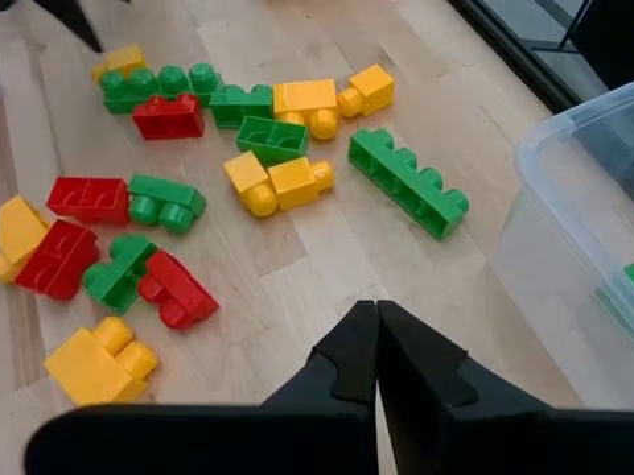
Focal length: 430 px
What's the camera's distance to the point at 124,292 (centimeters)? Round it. 37
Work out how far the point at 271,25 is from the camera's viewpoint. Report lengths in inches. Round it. 21
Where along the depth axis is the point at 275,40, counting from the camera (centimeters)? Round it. 52
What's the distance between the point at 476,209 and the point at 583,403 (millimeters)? 182
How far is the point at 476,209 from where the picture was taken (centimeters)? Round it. 40
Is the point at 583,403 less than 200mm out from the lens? No
